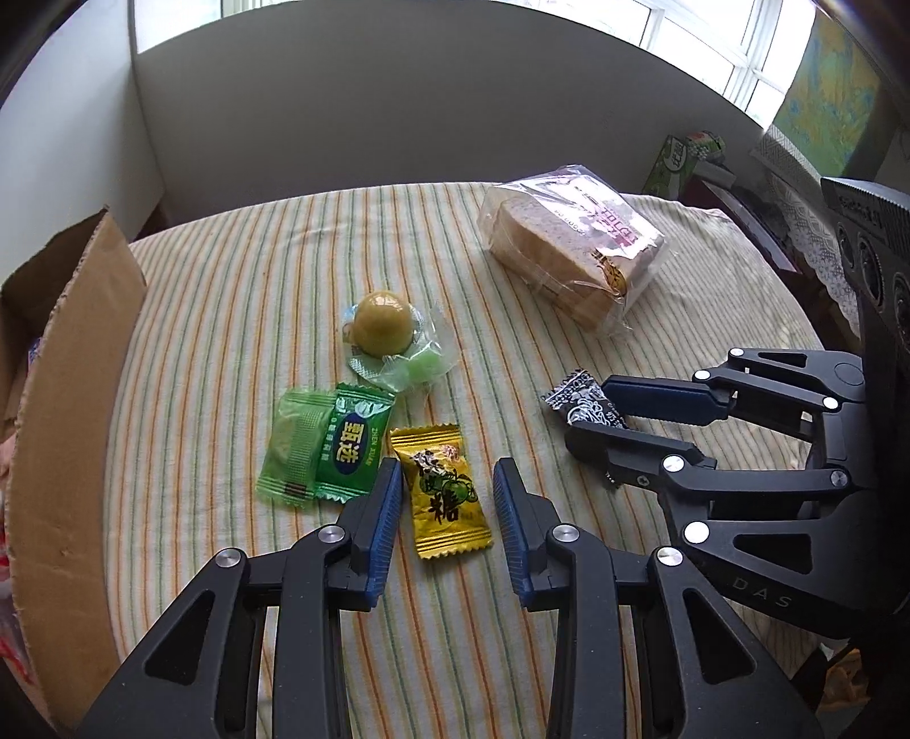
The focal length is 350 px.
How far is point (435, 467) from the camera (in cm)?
11.7
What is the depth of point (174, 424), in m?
0.12
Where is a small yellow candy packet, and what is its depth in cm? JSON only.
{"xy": [450, 524], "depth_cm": 11.1}
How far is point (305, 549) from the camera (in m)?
0.07
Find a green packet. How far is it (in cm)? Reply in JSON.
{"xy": [352, 447], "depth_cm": 12.3}
